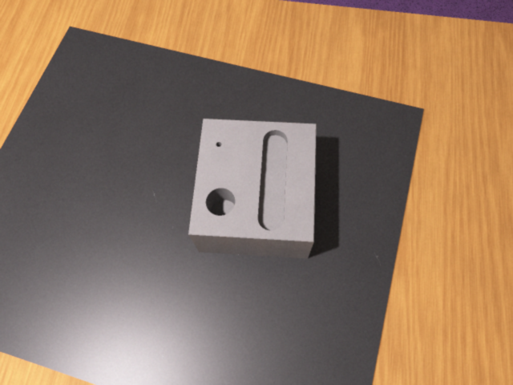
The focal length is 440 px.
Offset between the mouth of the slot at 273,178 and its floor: 0.9 centimetres
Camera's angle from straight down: 22°
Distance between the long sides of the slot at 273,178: 2.1 centimetres
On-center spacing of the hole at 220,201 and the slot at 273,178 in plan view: 4.8 centimetres
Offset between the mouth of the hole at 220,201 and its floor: 2.8 centimetres
